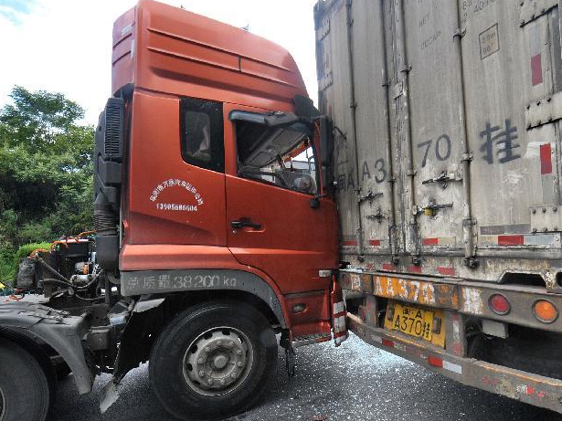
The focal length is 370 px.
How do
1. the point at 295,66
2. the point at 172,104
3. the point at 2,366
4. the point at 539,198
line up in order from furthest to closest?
1. the point at 295,66
2. the point at 172,104
3. the point at 2,366
4. the point at 539,198

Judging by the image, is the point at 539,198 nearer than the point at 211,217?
Yes

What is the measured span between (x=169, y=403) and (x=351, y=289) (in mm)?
1768

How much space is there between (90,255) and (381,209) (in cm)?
395

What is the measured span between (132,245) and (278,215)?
4.05 ft

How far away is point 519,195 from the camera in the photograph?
6.84 ft

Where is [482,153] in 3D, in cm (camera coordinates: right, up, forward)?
(132, 37, 232)

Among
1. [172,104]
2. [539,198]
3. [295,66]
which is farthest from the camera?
[295,66]

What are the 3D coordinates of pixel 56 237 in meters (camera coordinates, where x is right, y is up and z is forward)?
(-10.95, -1.40, 19.98)

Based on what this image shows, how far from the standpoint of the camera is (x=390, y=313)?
3076 millimetres

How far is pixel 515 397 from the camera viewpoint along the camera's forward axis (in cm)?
204

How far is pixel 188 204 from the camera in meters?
3.24

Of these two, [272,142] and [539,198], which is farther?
[272,142]

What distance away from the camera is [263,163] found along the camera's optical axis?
3692mm

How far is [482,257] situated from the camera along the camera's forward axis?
2310mm

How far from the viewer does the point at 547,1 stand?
6.37 feet

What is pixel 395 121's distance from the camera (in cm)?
307

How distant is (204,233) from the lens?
3.27m

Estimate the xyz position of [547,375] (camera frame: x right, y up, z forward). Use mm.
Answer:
(1627, -1008, 2059)

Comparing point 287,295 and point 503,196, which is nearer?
point 503,196

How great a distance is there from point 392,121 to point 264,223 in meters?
1.44

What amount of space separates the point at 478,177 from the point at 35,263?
4.59 m

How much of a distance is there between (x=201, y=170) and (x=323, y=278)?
1529 millimetres
